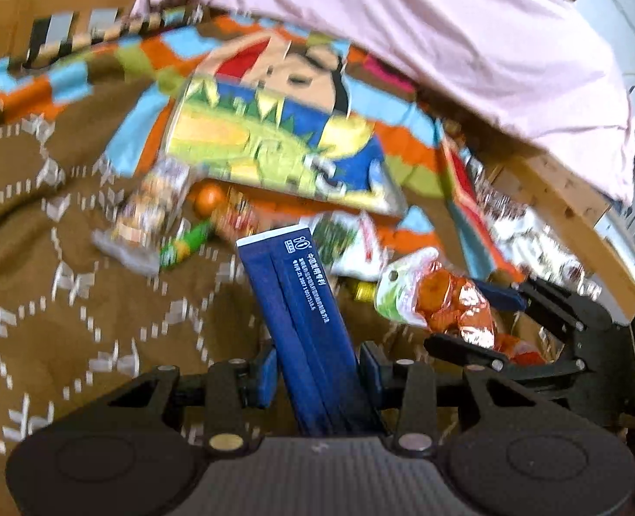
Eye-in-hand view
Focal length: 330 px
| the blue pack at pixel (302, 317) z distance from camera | 6 inches |
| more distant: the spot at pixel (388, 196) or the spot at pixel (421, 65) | the spot at pixel (421, 65) |
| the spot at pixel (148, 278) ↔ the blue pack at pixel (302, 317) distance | 5 inches |
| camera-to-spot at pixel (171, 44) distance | 18 inches |
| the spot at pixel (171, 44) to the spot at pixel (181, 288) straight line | 20 inches |
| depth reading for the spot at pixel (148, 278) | 8 inches |
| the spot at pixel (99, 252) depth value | 8 inches |
